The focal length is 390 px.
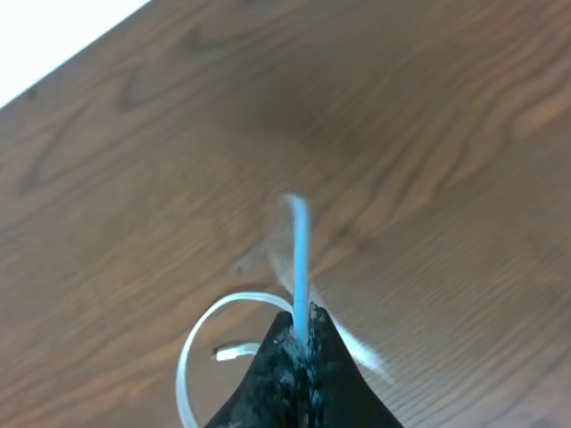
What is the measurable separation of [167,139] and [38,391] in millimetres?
270

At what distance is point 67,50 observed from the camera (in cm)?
42.5

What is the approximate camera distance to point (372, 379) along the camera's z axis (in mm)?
312

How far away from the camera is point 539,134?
322 millimetres

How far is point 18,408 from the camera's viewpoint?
367 mm

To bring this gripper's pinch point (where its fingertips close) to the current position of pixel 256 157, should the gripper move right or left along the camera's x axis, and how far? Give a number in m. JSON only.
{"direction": "left", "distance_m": 0.029}

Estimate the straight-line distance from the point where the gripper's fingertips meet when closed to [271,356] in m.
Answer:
0.023

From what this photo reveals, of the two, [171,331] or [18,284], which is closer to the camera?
[171,331]

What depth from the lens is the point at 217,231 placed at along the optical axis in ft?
1.188

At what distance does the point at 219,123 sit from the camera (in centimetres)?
38.3

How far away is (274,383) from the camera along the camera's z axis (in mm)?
65

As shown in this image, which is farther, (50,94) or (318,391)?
(50,94)

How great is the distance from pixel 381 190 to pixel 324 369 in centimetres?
28.5

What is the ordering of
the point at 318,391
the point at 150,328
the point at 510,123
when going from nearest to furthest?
the point at 318,391, the point at 510,123, the point at 150,328

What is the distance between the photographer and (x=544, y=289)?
0.299 meters

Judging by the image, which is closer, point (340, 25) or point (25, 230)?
point (340, 25)

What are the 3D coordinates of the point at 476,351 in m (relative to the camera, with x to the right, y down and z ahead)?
(0.151, 0.108, 0.301)

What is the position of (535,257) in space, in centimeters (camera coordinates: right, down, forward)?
(20.1, 3.5, 30.5)

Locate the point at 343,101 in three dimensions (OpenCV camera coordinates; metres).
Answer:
(0.054, -0.106, 0.362)

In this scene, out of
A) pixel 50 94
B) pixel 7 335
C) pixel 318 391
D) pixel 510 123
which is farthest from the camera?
pixel 50 94

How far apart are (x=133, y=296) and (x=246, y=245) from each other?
119 millimetres

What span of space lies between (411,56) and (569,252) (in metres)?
0.216

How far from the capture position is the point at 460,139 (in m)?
0.334

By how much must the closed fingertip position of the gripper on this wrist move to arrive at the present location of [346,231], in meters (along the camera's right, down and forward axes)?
(0.052, -0.019, 0.244)

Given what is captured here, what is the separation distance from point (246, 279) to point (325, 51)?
0.760 feet

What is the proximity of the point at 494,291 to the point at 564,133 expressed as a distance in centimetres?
14.7

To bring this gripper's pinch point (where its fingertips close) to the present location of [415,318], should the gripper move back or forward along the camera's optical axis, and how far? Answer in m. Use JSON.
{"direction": "forward", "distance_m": 0.219}
